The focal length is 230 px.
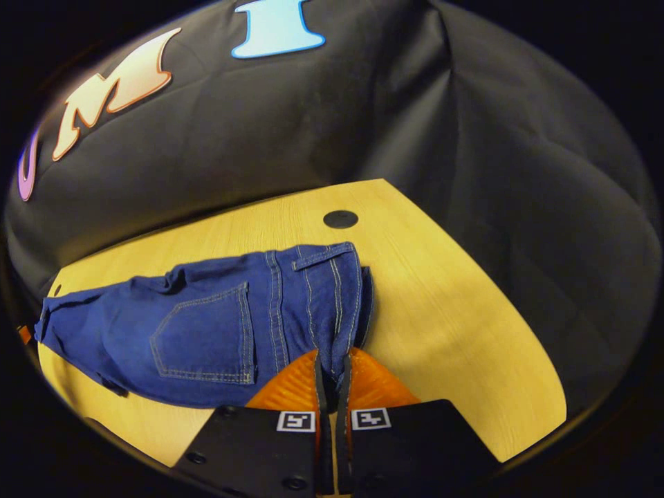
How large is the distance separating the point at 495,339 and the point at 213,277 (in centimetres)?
33.4

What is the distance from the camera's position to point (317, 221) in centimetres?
38.7

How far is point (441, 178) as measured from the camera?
52.9 centimetres

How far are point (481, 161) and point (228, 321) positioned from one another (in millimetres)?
641

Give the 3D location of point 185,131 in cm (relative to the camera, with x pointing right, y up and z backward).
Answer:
(-26.0, 25.2, -29.8)

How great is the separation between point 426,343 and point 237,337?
182 millimetres

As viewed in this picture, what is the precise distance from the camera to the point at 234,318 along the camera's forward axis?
200 millimetres

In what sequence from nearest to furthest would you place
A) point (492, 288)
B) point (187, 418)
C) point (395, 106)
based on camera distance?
point (187, 418), point (492, 288), point (395, 106)

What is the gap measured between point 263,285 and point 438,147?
1.754 feet

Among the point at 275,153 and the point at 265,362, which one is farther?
the point at 275,153

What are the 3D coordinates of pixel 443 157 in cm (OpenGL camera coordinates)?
(28.3, 27.2, -49.1)

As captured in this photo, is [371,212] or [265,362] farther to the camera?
[371,212]

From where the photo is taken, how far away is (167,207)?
1.245ft

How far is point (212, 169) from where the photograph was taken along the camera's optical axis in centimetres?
37.3

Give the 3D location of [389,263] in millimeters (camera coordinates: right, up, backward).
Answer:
(76, -20, -292)

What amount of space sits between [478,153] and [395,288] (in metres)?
0.488

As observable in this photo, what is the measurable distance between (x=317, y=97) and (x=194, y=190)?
0.313m

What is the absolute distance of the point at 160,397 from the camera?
0.122 metres

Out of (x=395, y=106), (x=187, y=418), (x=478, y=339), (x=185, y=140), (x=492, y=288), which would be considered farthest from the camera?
(x=395, y=106)

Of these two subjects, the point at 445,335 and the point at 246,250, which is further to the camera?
the point at 246,250

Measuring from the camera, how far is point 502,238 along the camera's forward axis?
1.530ft

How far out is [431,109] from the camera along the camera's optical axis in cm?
40.7

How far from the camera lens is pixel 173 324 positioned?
185 millimetres
